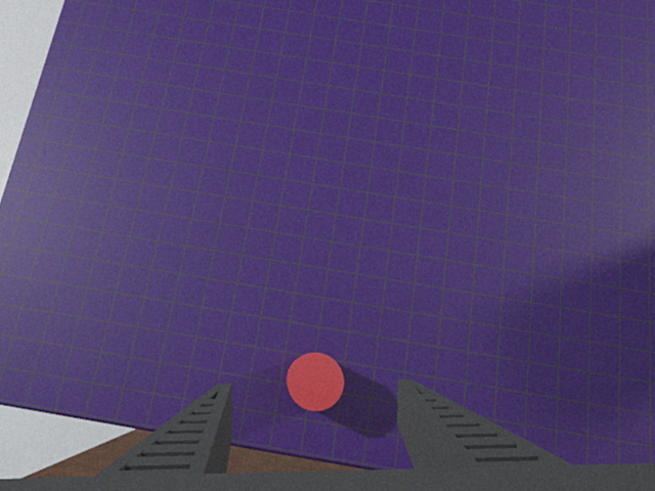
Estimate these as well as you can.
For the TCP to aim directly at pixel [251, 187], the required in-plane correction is 31 millimeters left and 61 millimeters up.
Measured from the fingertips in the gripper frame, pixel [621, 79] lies 250 millimeters right, 142 millimeters up and 243 millimeters forward.
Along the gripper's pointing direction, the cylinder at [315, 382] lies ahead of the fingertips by 133 millimeters.
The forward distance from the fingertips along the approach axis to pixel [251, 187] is 211 millimeters.
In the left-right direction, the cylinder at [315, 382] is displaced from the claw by 10 millimeters right.
